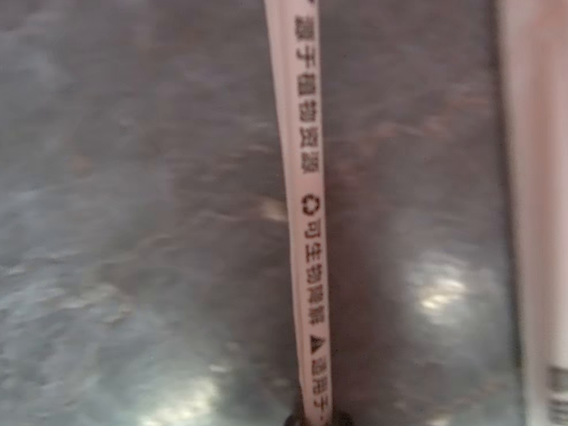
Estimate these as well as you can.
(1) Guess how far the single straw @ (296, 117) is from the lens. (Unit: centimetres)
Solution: 7.9
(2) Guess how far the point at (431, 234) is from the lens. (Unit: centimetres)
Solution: 8.3
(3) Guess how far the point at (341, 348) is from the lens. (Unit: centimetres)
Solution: 9.0
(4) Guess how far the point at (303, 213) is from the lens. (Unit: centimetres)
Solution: 8.4
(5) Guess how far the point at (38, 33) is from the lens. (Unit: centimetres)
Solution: 8.0
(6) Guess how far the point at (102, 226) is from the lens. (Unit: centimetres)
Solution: 8.8
